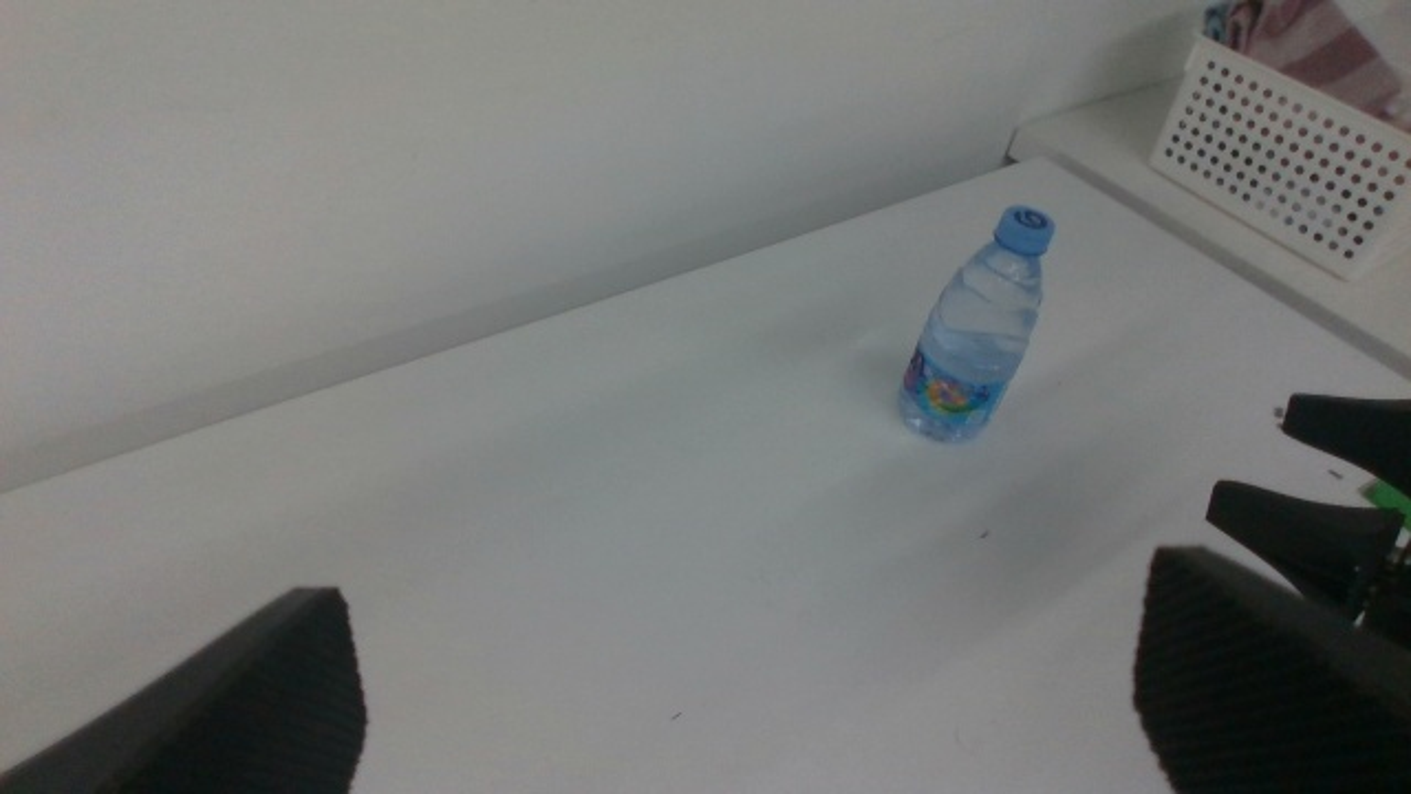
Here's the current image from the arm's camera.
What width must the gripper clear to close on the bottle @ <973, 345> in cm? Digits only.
6.1
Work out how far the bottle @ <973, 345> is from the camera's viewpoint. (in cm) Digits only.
61.4
